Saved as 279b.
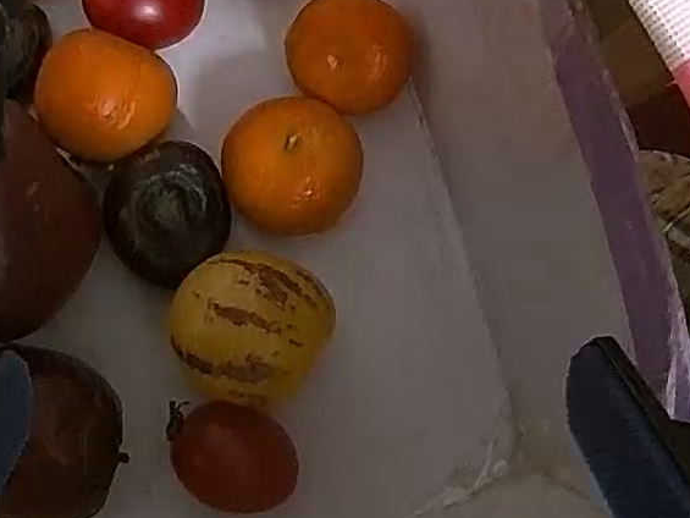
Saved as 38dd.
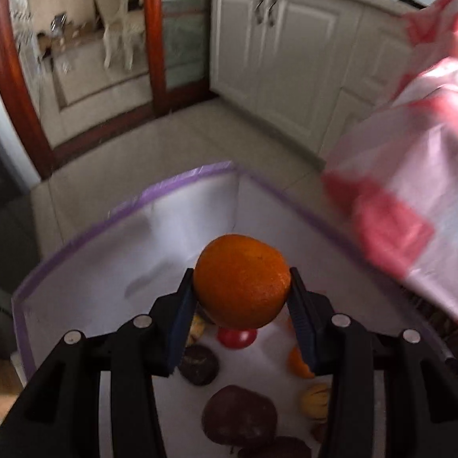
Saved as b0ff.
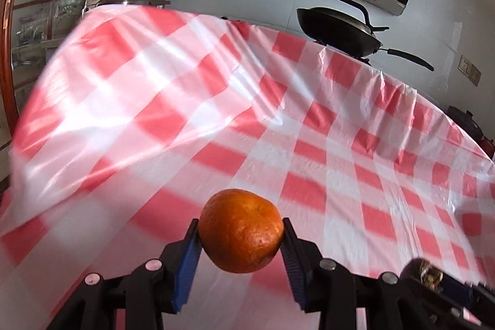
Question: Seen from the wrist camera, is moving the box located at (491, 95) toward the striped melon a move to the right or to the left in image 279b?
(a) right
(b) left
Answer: b

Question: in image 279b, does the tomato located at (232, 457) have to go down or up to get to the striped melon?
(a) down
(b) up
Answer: b

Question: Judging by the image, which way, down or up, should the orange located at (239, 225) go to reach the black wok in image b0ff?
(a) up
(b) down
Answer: a

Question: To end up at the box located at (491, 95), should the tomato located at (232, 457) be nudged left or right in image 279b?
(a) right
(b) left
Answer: a

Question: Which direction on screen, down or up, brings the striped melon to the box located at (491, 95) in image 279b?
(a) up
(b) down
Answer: a

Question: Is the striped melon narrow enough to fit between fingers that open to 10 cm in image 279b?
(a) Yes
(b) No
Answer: a

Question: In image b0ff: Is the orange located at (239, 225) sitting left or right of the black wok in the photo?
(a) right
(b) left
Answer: b

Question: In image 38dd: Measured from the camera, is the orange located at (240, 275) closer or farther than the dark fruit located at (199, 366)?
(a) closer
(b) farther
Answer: a

